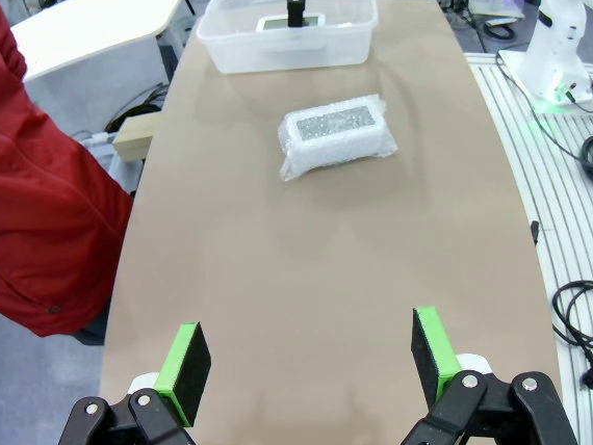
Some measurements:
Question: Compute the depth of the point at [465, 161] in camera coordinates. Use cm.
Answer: 53.4 centimetres

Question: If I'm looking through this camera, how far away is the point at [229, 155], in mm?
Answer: 594 millimetres

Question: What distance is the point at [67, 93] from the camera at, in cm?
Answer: 232.2 centimetres

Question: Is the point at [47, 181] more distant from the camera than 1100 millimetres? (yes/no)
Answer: no

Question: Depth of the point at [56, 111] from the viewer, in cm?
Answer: 223.2 centimetres

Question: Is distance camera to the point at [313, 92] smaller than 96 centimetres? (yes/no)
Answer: yes

